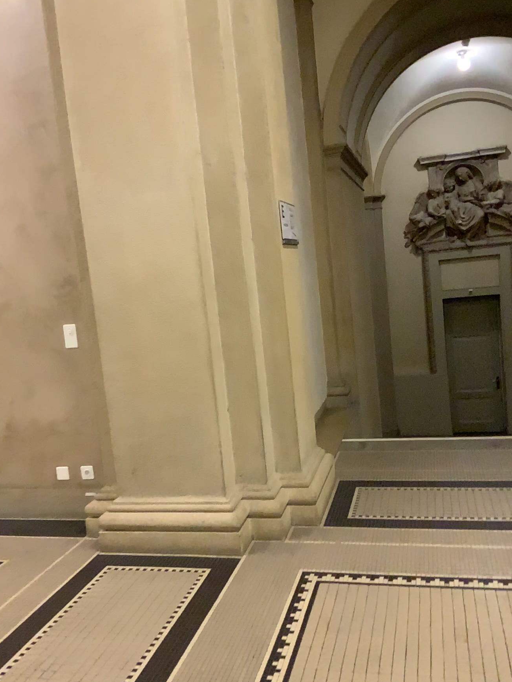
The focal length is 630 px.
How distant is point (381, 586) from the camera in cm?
277

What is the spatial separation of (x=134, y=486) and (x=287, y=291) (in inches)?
53.9

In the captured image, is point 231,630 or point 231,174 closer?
point 231,630

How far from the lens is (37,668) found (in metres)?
2.43

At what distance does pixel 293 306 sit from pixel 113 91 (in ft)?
4.93

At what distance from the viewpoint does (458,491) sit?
12.3 ft

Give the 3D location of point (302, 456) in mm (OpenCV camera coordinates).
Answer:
(277, 695, 3759)

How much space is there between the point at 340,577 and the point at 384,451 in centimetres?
196

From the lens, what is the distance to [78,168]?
10.8ft

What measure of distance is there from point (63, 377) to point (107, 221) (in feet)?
3.72

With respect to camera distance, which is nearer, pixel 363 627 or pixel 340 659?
pixel 340 659

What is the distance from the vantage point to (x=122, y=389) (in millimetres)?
3398

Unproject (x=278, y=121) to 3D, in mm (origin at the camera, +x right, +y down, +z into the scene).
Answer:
(127, -1237, 3505)

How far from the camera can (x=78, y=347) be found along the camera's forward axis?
3861 mm

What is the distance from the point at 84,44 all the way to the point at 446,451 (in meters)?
3.53

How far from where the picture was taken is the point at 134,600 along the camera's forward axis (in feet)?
9.38

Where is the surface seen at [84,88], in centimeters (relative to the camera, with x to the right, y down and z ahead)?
(-88, -129, 320)

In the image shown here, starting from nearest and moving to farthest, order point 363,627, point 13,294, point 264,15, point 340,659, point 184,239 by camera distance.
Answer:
point 340,659
point 363,627
point 184,239
point 264,15
point 13,294

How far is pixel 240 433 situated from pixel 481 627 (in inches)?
61.0

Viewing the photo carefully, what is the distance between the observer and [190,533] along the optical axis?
10.9 feet

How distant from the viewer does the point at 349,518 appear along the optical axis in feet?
11.6

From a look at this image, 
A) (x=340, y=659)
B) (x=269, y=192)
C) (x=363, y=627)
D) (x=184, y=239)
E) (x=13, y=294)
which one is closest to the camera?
(x=340, y=659)
